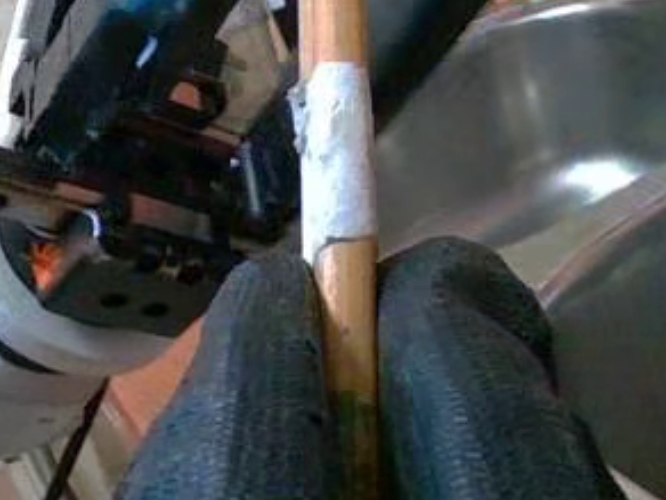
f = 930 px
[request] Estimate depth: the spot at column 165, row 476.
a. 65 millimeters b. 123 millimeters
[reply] a
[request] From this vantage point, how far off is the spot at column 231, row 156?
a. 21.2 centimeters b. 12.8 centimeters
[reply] a
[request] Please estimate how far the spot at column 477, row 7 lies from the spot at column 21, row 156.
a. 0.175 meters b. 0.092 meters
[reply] b
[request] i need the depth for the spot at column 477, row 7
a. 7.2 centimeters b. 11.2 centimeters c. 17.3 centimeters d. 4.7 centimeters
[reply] c
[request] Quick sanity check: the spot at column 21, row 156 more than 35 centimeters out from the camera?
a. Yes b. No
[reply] b
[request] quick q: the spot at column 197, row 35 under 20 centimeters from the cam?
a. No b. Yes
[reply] b
